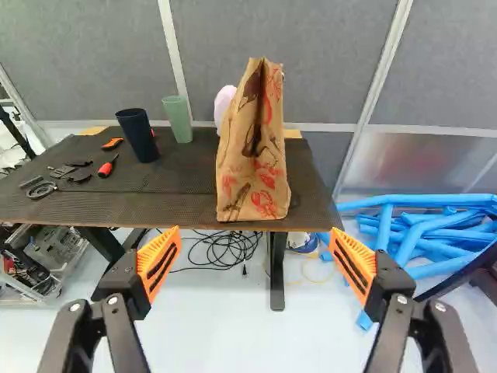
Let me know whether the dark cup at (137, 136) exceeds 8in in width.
No
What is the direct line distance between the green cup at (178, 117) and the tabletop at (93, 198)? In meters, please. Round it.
It comes to 0.39m.
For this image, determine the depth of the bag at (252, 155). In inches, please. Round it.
It's about 14in away.
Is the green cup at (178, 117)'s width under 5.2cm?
No
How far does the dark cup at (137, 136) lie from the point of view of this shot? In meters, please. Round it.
The camera is 0.60m from the dark cup at (137, 136).
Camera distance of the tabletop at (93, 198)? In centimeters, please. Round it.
52cm or so.
